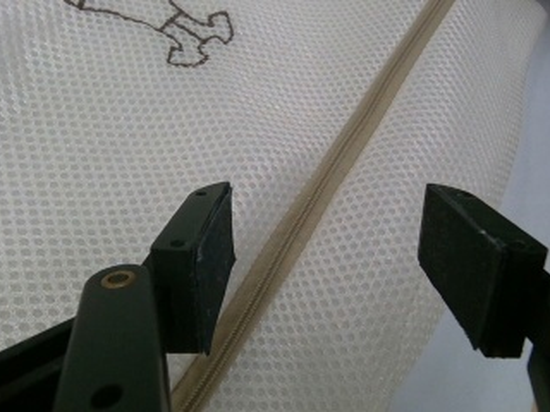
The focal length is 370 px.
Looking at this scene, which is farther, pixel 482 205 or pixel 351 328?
pixel 351 328

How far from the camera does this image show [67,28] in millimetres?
168

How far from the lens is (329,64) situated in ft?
0.63

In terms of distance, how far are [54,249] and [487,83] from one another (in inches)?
8.67

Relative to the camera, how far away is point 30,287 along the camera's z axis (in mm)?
131

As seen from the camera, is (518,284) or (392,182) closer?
(518,284)

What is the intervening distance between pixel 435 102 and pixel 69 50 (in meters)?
0.17

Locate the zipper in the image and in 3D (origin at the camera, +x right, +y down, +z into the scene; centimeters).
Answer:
(330,193), at (2.4, -0.6, 16.2)

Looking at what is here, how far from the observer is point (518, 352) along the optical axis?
7.3 cm

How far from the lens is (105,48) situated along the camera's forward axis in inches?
6.65

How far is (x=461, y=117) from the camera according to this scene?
0.598ft

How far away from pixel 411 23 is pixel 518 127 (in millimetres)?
84

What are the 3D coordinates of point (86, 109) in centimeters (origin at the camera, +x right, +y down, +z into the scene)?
(-7.8, -4.0, 15.7)

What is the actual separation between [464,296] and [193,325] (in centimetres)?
5.9

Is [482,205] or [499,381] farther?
[499,381]

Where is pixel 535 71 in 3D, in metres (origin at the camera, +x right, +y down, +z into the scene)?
(0.174, -0.090, 0.240)

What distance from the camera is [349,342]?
13.8cm

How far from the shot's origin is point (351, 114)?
0.596 ft
